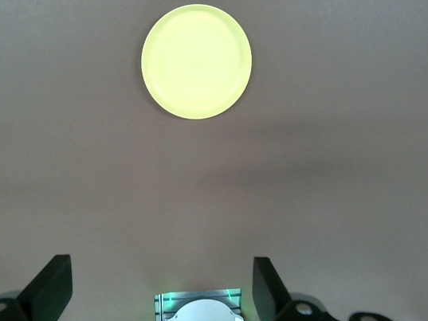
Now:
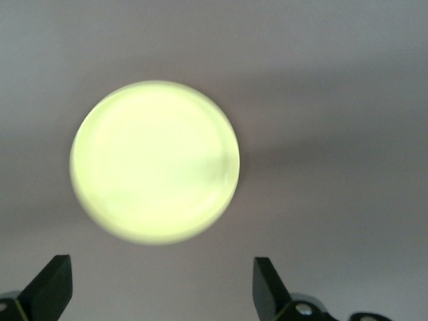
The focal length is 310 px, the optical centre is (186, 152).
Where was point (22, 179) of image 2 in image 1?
[101, 62]
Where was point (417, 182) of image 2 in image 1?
[362, 104]
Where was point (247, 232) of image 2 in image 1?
[248, 125]
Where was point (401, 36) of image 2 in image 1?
[361, 1]
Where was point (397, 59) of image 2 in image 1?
[357, 16]
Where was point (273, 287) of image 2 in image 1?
on the gripper
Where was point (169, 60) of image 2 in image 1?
out of view
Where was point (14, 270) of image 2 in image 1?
[80, 132]
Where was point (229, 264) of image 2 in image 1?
[233, 148]
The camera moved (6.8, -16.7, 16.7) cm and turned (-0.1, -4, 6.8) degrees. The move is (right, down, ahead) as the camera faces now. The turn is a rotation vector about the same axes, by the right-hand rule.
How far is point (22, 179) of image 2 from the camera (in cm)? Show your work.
In image 1: (101, 62)
Lens distortion: small
Without the rotation = (101, 62) rotated by (0.1, 4, -6.8) degrees = (114, 72)
Disparity in y = 72 - 179 = -107 px
Pixels from centre = 72 - 152 = -80 px
Depth = (focal length * move down - pixels from centre * move ahead) / disparity = (310 * (-16.7) - (-80) * 16.7) / (-107) = (-5177 - (-1336)) / (-107) = -3841 / (-107) = 35.9 cm
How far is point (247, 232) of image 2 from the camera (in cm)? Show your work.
In image 1: (248, 125)
Lens distortion: small
Without the rotation = (248, 125) rotated by (0.1, 4, -6.8) degrees = (267, 115)
Disparity in y = 115 - 232 = -117 px
Pixels from centre = 115 - 152 = -37 px
Depth = (focal length * move down - pixels from centre * move ahead) / disparity = (310 * (-16.7) - (-37) * 16.7) / (-117) = (-5177 - (-617.9)) / (-117) = -4559.1 / (-117) = 39.0 cm
